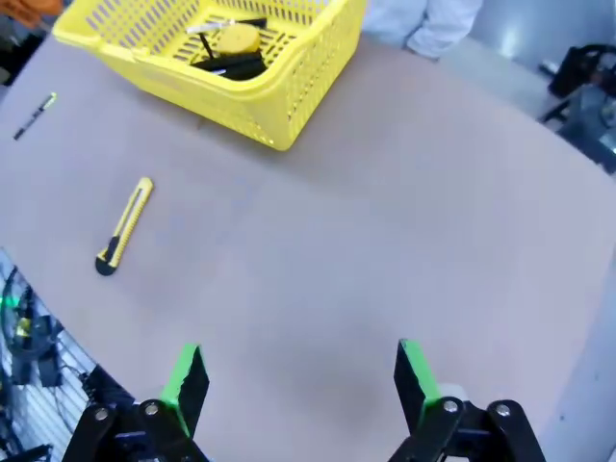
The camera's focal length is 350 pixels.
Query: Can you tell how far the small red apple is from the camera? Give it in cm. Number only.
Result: no small red apple in this image
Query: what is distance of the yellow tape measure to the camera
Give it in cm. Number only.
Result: 40.6
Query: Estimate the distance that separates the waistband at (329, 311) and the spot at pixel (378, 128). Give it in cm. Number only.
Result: no waistband visible
